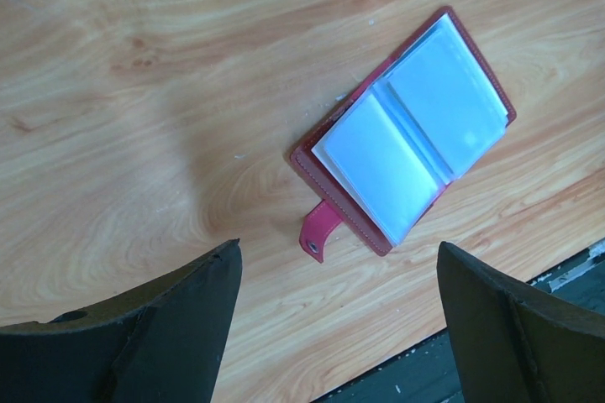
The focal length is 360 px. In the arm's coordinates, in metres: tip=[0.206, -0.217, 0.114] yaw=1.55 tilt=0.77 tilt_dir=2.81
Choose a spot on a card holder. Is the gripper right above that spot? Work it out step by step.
Card holder: at (405, 134)
Going straight down, the gripper lands at: (293, 205)
Gap right in the image ≈ 0.078 m
Gap up in the image ≈ 0.050 m
Image right, in the arm's axes = (cos(yaw), sin(yaw)) = (cos(1.55), sin(1.55)) = (0.021, 1.000)
Image up, in the arm's axes = (-sin(yaw), cos(yaw)) = (-1.000, 0.021)
Move = gap right · image right + gap up · image up = 0.078 · (0.021, 1.000) + 0.050 · (-1.000, 0.021) = (-0.048, 0.079) m
Target = tip + move = (0.206, -0.217) + (-0.048, 0.079) = (0.158, -0.138) m
Distance to move = √((-0.048)² + 0.079²) = 0.092 m
Lined up (within 0.02 m)? 0.092 ≥ 0.02, so no
